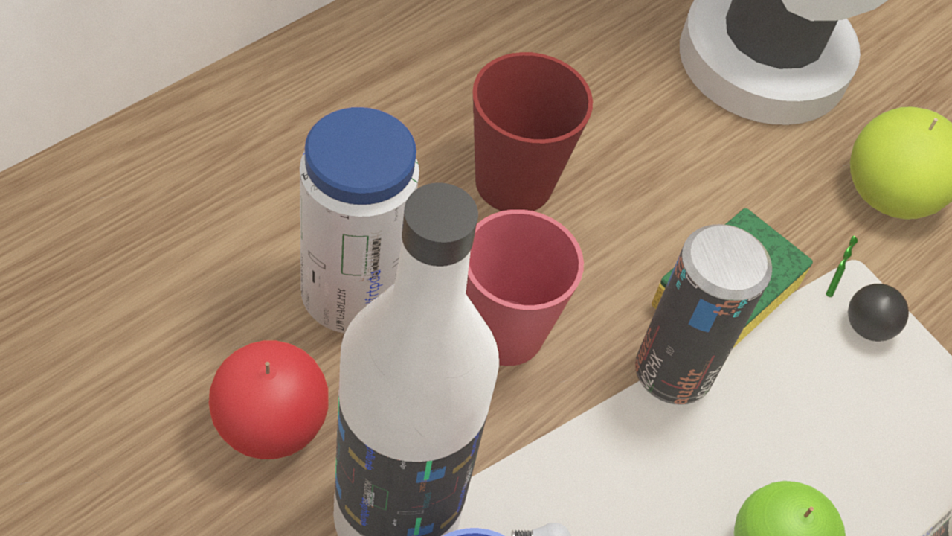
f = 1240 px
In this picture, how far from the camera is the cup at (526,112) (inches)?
34.7 in

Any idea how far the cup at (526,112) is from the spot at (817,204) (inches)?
9.1 in

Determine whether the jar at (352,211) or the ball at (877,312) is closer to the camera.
the jar

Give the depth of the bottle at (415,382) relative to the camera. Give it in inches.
22.0 in

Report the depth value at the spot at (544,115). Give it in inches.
34.6 in

